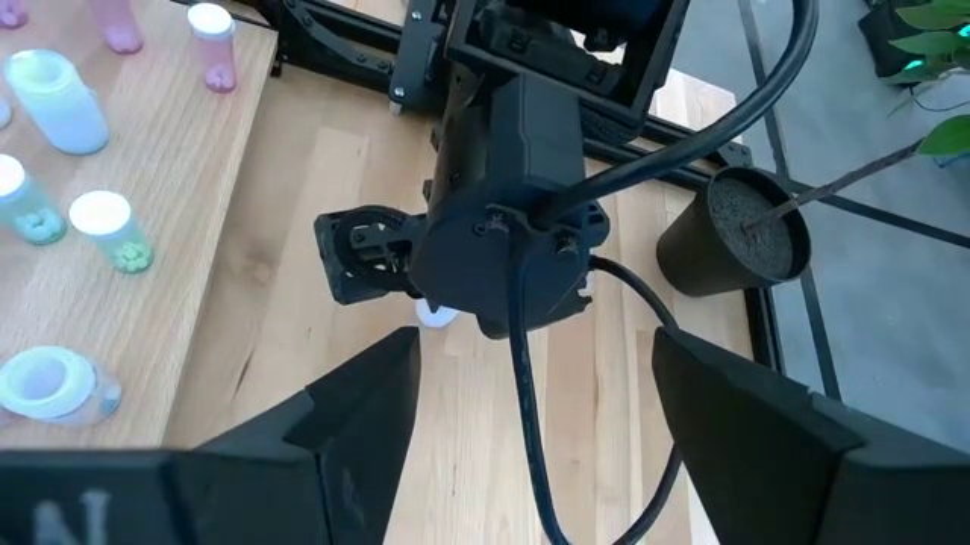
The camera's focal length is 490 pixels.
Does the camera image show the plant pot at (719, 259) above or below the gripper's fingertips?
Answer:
Above.
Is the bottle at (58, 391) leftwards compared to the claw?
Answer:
Yes.
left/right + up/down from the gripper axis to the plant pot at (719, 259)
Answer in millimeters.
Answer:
Right: 201 mm / down: 91 mm.
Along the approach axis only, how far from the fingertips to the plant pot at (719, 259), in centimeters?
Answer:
32.7 cm.
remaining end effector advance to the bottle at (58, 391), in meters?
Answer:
0.096 m.
